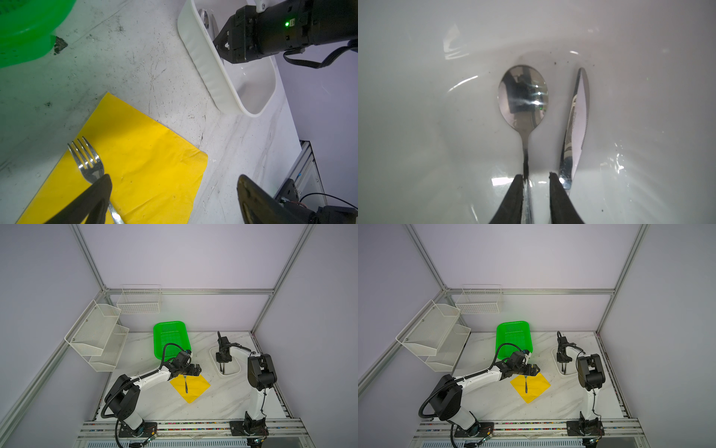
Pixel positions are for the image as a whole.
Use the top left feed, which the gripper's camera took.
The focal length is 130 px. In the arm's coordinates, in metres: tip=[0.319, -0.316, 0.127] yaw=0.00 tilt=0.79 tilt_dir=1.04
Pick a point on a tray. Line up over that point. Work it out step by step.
Tray: pixel (208, 64)
Spot straight below the gripper: (141, 161)
Offset right in the picture ~ 0.097 m
Offset up in the picture ~ 0.148 m
Picture right, in the arm's axes = (cos(yaw), sin(yaw)) = (cos(0.00), sin(0.00)) = (1.000, 0.000)
Picture up, in the arm's axes = (-sin(yaw), cos(yaw)) = (0.000, 1.000)
Move = offset right * picture right + offset up * picture up = 0.097 * (1.000, 0.000) + 0.148 * (0.000, 1.000) = (0.097, 0.148) m
New position = tip + move = (0.319, -0.316) + (0.097, 0.148) = (0.416, -0.168) m
Length of the move = sqrt(0.097**2 + 0.148**2) = 0.177 m
Lined up before the move (within 0.02 m)? 0.177 >= 0.02, so no
